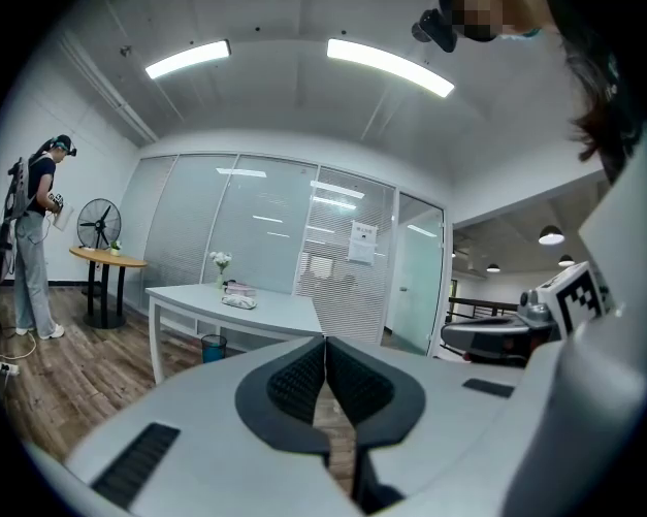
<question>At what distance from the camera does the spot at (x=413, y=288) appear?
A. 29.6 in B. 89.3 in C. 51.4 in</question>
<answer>B</answer>
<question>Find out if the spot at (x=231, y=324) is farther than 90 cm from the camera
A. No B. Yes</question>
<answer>A</answer>
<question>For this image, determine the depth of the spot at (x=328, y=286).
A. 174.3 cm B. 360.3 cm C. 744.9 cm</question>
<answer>A</answer>
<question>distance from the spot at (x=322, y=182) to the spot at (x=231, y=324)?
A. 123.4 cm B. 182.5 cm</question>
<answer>B</answer>
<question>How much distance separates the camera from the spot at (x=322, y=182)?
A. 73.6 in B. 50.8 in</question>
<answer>A</answer>
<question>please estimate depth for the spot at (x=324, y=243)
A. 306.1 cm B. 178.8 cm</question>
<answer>B</answer>
